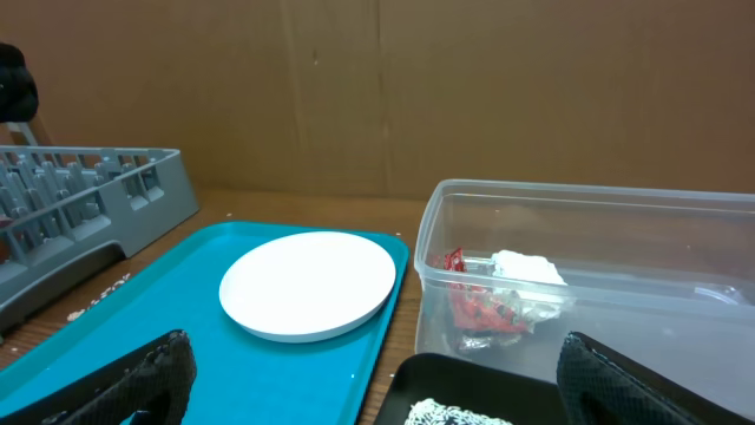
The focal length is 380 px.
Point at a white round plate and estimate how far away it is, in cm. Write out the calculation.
Location: (308, 285)
Edges: (222, 304), (394, 270)
Size in the image = √((394 − 222)² + (304 − 270)²) = 175 px
True size ≈ 17.8 cm
Distance = focal length × true size ÷ size in the image = 380 × 17.8 ÷ 175 = 38.7 cm
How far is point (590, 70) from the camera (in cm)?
49.0
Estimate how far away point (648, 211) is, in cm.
37.8
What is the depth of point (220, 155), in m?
0.70
